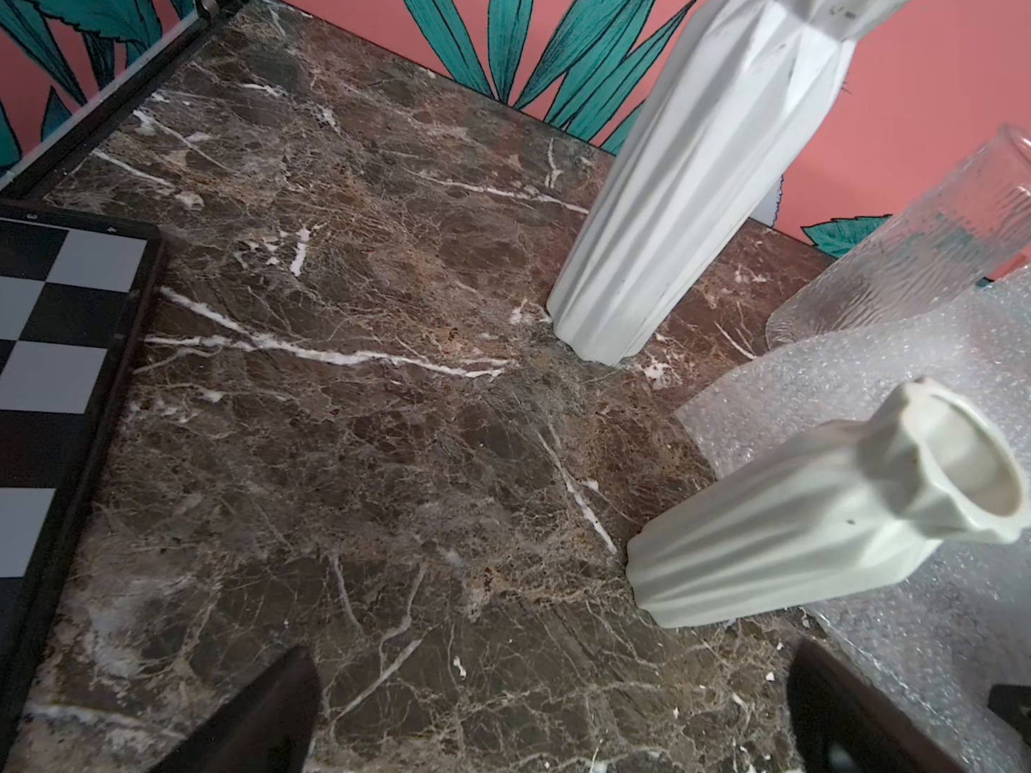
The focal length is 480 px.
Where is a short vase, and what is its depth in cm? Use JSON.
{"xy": [803, 516], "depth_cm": 17.5}
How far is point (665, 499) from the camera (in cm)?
32.6
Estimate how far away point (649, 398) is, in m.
0.36
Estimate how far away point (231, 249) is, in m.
0.30
